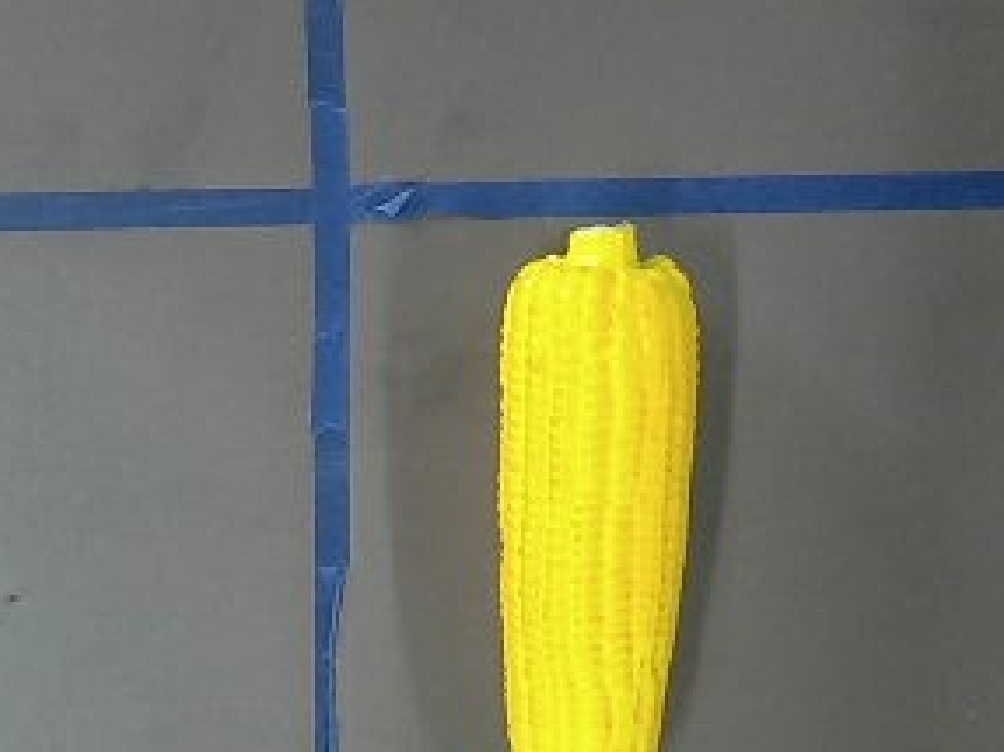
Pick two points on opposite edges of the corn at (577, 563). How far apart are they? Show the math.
Actual span: about 4.8 cm
Opposite edges: (503, 562), (685, 566)
Span in the image = sqrt((685 - 503)^2 + (566 - 562)^2) = 182 px
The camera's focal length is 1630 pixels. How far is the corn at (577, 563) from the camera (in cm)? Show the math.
Distance from the camera = focal length * actual span / span in the image = 1630 * 4.8 / 182 = 43.0 cm
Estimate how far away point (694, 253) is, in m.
0.44
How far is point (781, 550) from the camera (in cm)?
46.3
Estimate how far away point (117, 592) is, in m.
0.47
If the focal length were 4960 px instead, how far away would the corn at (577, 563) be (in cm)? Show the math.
Distance from the camera = focal length * actual span / span in the image = 4960 * 4.8 / 182 = 130.8 cm
